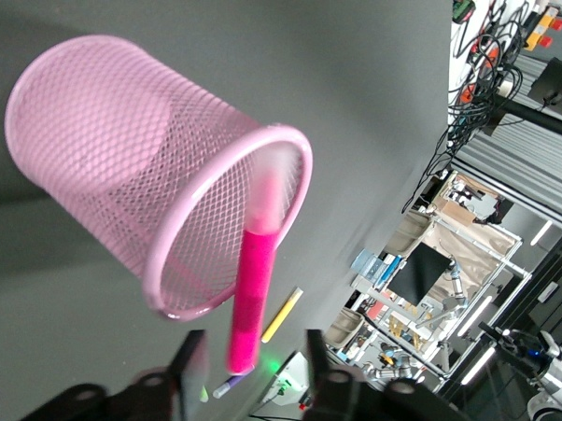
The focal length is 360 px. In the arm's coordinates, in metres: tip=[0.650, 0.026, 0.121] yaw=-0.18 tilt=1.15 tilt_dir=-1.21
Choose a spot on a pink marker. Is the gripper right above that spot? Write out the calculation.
Pink marker: pixel (263, 217)
Going straight down, the gripper lands at: (232, 342)
Error right in the image: about 0.039 m
Error up in the image: about 0.050 m
Image right, in the arm's axes = (cos(yaw), sin(yaw)) = (cos(-0.18), sin(-0.18)) = (0.984, -0.179)
Image up, in the arm's axes = (-sin(yaw), cos(yaw)) = (0.179, 0.984)
Move = error right * image right + error up * image up = 0.039 * (0.984, -0.179) + 0.050 * (0.179, 0.984) = (0.047, 0.042) m
Target = tip + move = (0.650, 0.026) + (0.047, 0.042) = (0.697, 0.068) m
Length of the move = sqrt(0.047^2 + 0.042^2) = 0.063 m
Lined up (within 0.02 m)? 0.063 >= 0.02, so no
